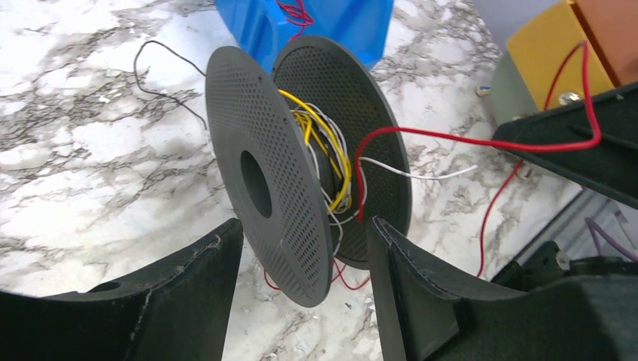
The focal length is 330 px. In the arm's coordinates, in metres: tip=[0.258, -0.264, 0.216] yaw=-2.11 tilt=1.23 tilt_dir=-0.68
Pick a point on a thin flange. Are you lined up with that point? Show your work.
Thin flange: pixel (271, 182)
Where the gripper would land, going straight down: (235, 264)
Error right in the image ≈ -0.003 m
Error up in the image ≈ 0.039 m
Image right, in the arm's axes = (cos(yaw), sin(yaw)) = (cos(-2.11), sin(-2.11)) = (-0.513, -0.858)
Image up, in the arm's axes = (-sin(yaw), cos(yaw)) = (0.858, -0.513)
Move = error right × image right + error up × image up = -0.003 × (-0.513, -0.858) + 0.039 × (0.858, -0.513) = (0.035, -0.017) m
Goal = tip + move = (0.258, -0.264) + (0.035, -0.017) = (0.293, -0.281) m
Distance to move = √(0.035² + (-0.017)²) = 0.039 m
Lined up (within 0.02 m)? 0.039 ≥ 0.02, so no
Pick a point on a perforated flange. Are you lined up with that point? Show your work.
Perforated flange: pixel (320, 71)
Where the gripper would land, going straight down: (235, 264)
Error right in the image ≈ 0.025 m
Error up in the image ≈ 0.123 m
Image right, in the arm's axes = (cos(yaw), sin(yaw)) = (cos(-2.11), sin(-2.11)) = (-0.513, -0.858)
Image up, in the arm's axes = (-sin(yaw), cos(yaw)) = (0.858, -0.513)
Move = error right × image right + error up × image up = 0.025 × (-0.513, -0.858) + 0.123 × (0.858, -0.513) = (0.093, -0.085) m
Goal = tip + move = (0.258, -0.264) + (0.093, -0.085) = (0.351, -0.349) m
Distance to move = √(0.093² + (-0.085)²) = 0.126 m
Lined up (within 0.02 m)? 0.126 ≥ 0.02, so no
